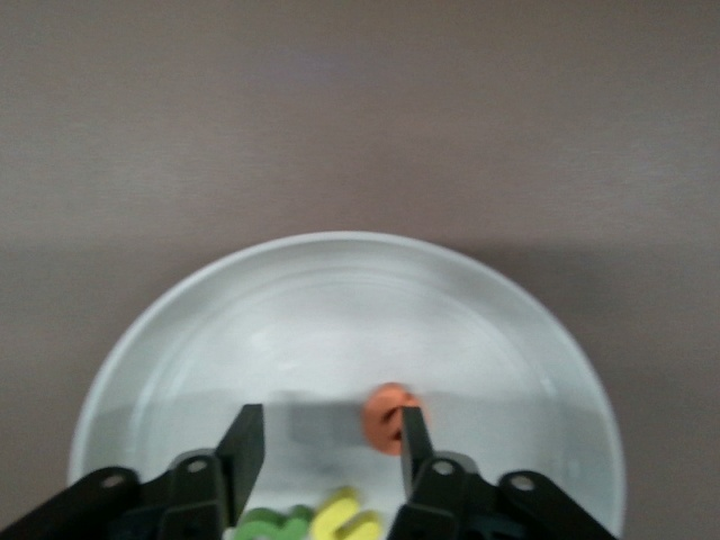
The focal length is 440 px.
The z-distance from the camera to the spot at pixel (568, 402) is 6.3 inches.
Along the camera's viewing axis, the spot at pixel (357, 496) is 7.0 inches out.
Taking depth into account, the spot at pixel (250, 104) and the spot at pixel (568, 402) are 6.5 inches apart.
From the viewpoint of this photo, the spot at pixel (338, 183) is 6.8 inches away.
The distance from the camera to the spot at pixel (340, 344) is 6.8 inches.
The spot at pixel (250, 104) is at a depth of 6.6 inches.
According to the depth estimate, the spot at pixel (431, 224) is 6.8 inches from the camera.
